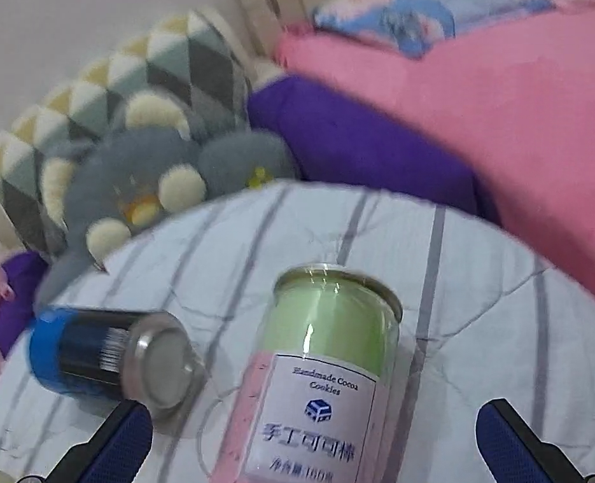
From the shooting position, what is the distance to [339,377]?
143 mm

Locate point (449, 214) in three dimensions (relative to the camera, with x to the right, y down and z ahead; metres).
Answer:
(0.106, -0.020, 0.260)

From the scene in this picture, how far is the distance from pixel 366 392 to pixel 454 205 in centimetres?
41.5

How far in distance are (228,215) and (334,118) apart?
40.3cm

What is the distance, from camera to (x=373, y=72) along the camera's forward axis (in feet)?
2.442

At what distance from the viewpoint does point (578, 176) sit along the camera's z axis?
43.0 cm

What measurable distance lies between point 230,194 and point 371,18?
545 millimetres

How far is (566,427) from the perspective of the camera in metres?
0.140

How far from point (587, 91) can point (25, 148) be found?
3.845 feet

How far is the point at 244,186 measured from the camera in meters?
0.720

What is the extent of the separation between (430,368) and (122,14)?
103.5 cm

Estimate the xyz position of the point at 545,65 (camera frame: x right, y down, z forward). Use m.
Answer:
(0.484, -0.369, 0.614)

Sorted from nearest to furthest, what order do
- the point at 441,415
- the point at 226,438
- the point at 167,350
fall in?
1. the point at 226,438
2. the point at 441,415
3. the point at 167,350

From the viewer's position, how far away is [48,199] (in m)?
0.713

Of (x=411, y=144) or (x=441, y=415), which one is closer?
(x=441, y=415)

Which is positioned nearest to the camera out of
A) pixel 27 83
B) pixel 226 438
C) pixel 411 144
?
pixel 226 438

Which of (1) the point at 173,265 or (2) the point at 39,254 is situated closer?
(1) the point at 173,265

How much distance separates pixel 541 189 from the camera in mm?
442

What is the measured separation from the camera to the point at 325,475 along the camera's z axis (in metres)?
0.121

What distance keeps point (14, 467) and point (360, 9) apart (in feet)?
3.502

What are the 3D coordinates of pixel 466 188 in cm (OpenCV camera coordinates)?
(22.8, -7.8, 49.9)

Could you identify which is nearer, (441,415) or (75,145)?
(441,415)

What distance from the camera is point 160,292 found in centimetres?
29.0
